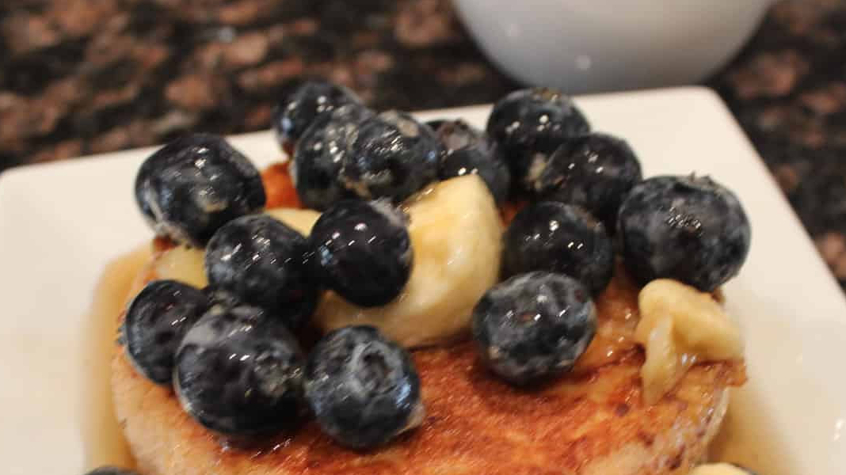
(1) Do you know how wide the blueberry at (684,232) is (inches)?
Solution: I'd estimate 0.7 inches.
